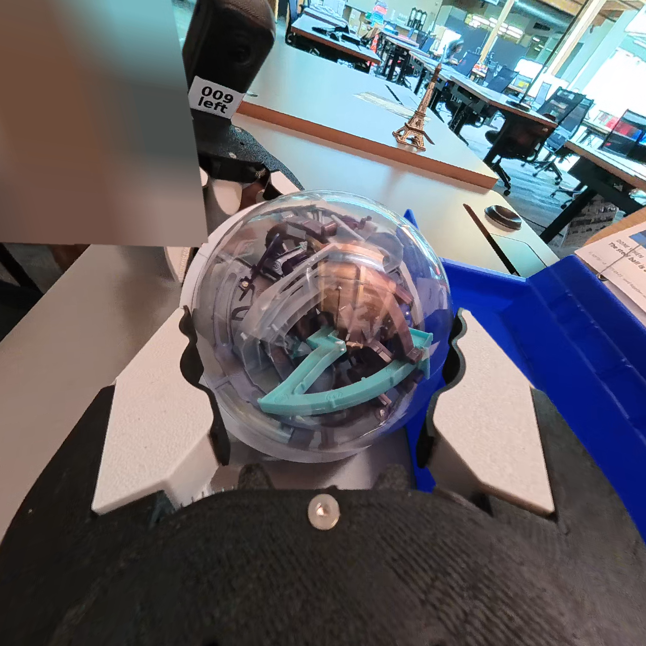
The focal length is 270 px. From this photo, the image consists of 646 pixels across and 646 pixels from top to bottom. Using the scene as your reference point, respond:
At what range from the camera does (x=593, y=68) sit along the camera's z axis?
4.22m

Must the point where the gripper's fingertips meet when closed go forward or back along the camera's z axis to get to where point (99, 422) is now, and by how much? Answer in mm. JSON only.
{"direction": "back", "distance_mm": 83}

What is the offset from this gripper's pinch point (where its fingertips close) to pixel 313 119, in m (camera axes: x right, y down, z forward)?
(-0.024, -0.485, 0.512)

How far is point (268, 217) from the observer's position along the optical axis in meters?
0.13

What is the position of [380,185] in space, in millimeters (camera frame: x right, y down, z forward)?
(119, -287, 567)

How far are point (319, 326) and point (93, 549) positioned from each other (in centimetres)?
9.1

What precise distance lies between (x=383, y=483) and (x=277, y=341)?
7.2cm

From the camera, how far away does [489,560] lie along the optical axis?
0.04 m

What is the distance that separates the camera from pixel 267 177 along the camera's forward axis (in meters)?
0.24

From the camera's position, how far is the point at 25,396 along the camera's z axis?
0.18 m

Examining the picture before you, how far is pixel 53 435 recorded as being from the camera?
169 millimetres

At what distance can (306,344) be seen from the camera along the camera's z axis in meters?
0.12

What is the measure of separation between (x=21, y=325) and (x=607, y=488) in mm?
326

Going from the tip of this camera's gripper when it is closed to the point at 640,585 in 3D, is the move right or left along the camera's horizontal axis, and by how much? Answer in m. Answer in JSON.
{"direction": "right", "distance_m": 0.052}

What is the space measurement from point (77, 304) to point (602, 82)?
6898 millimetres

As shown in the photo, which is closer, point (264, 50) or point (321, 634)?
point (321, 634)

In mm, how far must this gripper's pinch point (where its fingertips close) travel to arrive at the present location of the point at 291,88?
960

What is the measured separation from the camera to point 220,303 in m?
0.12

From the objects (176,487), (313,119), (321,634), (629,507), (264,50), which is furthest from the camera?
(313,119)

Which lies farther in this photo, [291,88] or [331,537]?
[291,88]

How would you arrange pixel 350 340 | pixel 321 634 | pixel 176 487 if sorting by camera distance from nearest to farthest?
pixel 321 634, pixel 176 487, pixel 350 340

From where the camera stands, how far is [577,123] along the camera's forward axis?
3.45 metres

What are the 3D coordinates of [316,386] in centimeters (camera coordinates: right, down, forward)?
(-0.3, 2.8, 11.9)

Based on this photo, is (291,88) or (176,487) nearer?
(176,487)

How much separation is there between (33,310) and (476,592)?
0.31 metres

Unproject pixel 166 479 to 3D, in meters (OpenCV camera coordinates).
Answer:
(-0.034, 0.033, 0.058)

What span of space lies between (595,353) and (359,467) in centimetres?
26.4
